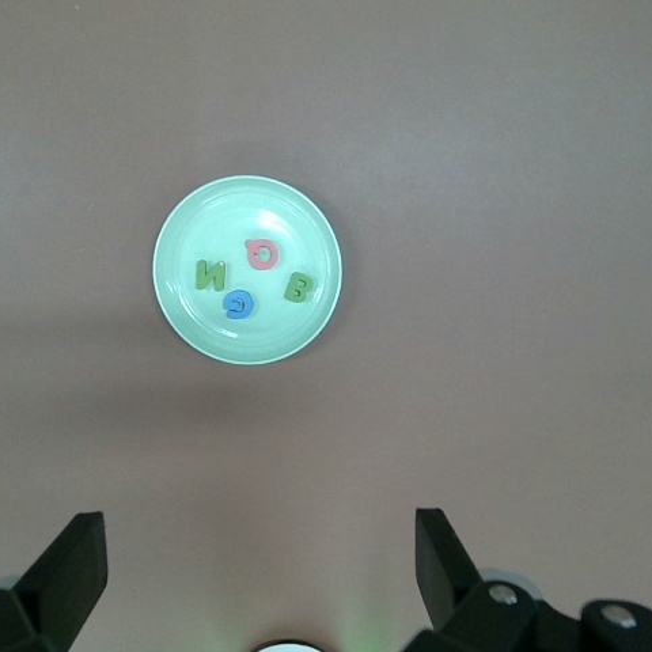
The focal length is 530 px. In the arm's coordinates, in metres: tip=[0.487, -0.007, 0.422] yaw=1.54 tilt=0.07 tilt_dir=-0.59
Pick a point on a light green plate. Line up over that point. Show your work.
Light green plate: at (247, 272)
Where the gripper would land: (295, 316)
Gap right in the picture ≈ -0.051 m
Gap up in the picture ≈ 0.048 m
Picture right, in the arm's axes = (cos(yaw), sin(yaw)) = (cos(1.54), sin(1.54)) = (0.031, 1.000)
Picture up, in the arm's axes = (-sin(yaw), cos(yaw)) = (-1.000, 0.031)
Move = gap right · picture right + gap up · picture up = -0.051 · (0.031, 1.000) + 0.048 · (-1.000, 0.031) = (-0.050, -0.050) m
New position = tip + move = (0.487, -0.007) + (-0.050, -0.050) = (0.437, -0.057) m
Length of the move = √((-0.050)² + (-0.050)²) = 0.071 m
Lined up to begin with (within 0.02 m)? 0.071 ≥ 0.02, so no
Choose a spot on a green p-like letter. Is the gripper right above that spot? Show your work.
Green p-like letter: at (215, 275)
Where the gripper would land: (295, 316)
Gap right in the picture ≈ -0.085 m
Gap up in the picture ≈ 0.045 m
Picture right, in the arm's axes = (cos(yaw), sin(yaw)) = (cos(1.54), sin(1.54)) = (0.031, 1.000)
Picture up, in the arm's axes = (-sin(yaw), cos(yaw)) = (-1.000, 0.031)
Move = gap right · picture right + gap up · picture up = -0.085 · (0.031, 1.000) + 0.045 · (-1.000, 0.031) = (-0.048, -0.084) m
New position = tip + move = (0.487, -0.007) + (-0.048, -0.084) = (0.439, -0.091) m
Length of the move = √((-0.048)² + (-0.084)²) = 0.097 m
Lined up (within 0.02 m)? 0.097 ≥ 0.02, so no
